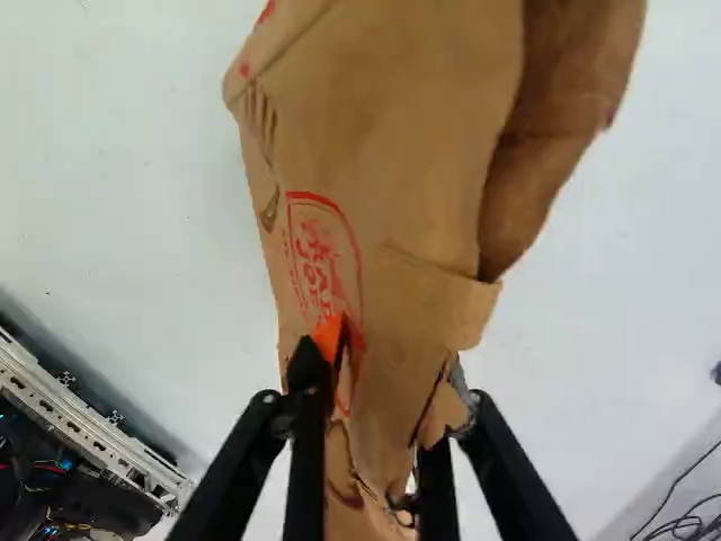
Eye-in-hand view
**Between pixel (197, 298) and pixel (195, 139), which is nearer the lens?**
pixel (195, 139)

**distance camera pixel (126, 507)**
approximately 425 mm

**hey which is further back, pixel (637, 513) or pixel (108, 251)**
pixel (637, 513)

**What's the camera's distance to pixel (651, 178)?**
approximately 333 mm

**Let me know the depth of pixel (202, 396).**
approximately 474 mm

